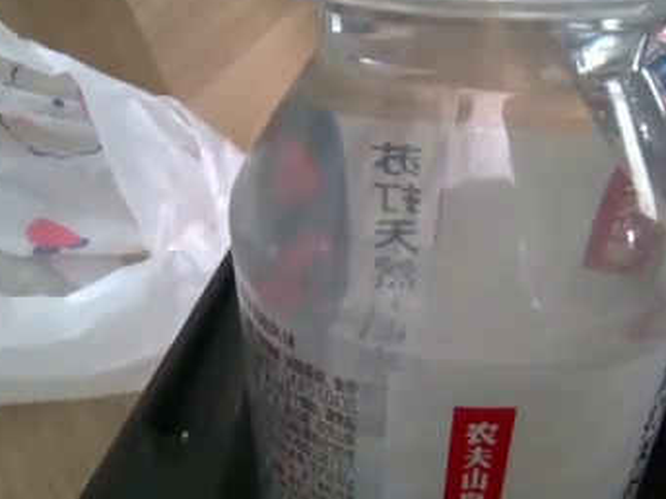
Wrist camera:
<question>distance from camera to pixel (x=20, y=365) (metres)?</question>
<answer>Around 0.204 metres</answer>
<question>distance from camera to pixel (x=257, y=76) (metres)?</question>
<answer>Around 0.559 metres</answer>
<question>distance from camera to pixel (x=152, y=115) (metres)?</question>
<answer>Around 0.368 metres</answer>
